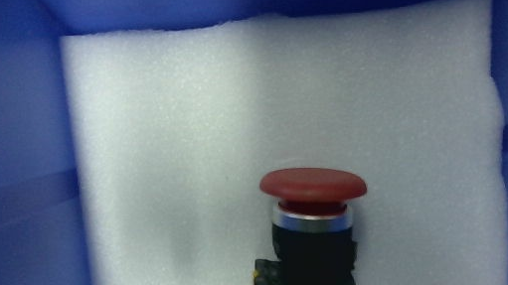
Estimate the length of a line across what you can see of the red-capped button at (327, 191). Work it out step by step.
Physical size ≈ 3.5 cm
Edges: (264, 191), (365, 191)
Size in the image = 365 - 264 = 101 px
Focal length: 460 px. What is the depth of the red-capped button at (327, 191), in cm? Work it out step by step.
Depth = focal length * physical size / size in the image = 460 * 3.5 / 101 = 15.9 cm
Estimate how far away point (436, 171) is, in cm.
18.5
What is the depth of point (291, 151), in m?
0.186
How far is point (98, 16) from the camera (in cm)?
17.6
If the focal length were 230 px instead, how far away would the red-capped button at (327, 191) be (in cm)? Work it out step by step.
Depth = focal length * physical size / size in the image = 230 * 3.5 / 101 = 8.0 cm
